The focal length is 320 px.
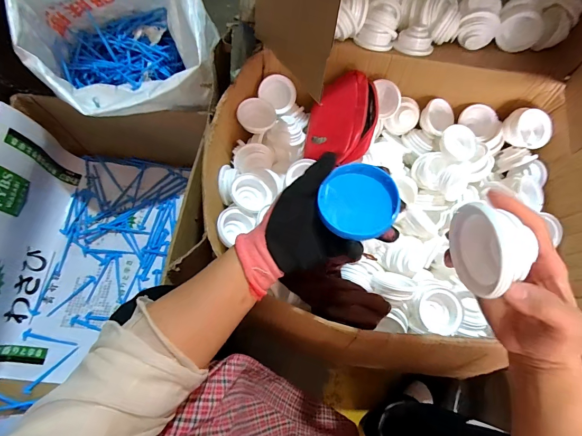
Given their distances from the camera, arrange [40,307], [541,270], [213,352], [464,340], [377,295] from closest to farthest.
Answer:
[541,270]
[213,352]
[464,340]
[377,295]
[40,307]

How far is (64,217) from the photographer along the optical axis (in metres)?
0.860

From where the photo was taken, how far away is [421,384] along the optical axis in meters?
0.729

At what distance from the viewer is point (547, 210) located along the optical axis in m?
0.611

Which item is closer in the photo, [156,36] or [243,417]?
[243,417]

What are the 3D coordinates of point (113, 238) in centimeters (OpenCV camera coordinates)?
(-47.0, 5.4, 85.4)

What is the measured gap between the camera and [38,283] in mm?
784

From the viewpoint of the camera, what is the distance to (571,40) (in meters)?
0.596

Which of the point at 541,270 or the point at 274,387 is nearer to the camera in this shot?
the point at 541,270

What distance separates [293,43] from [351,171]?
37.6cm

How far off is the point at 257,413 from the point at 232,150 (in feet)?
1.543

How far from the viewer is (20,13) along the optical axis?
0.634m

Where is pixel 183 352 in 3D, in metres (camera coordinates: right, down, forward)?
(-0.102, 0.129, 0.307)

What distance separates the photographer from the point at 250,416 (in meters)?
0.540

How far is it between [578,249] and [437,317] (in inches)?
10.37

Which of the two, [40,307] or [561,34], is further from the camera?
[40,307]

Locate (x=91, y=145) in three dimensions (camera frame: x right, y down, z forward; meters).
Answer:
(-0.585, -0.213, 0.941)

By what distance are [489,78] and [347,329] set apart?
1.812ft

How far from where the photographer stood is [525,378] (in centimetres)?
28.3

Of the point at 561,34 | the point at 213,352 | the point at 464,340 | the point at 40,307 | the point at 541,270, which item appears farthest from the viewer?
the point at 40,307

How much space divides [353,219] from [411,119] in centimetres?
42.9

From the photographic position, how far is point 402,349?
1.473 feet

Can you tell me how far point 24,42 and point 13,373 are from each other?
0.704 m
